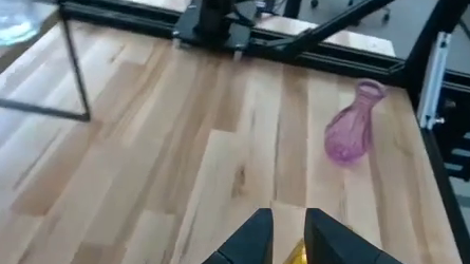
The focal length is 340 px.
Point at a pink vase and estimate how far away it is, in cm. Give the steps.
Location: (350, 126)
Opposite edges: (332, 160), (384, 87)
Apparent span = sqrt((384 - 332)**2 + (160 - 87)**2) = 90 px
Physical span ~ 11.3 cm
Distance from the camera = focal length * physical span / apparent span = 340 * 11.3 / 90 = 42.7 cm
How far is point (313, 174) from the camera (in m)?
0.440
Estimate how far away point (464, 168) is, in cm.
73.1
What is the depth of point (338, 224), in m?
0.092
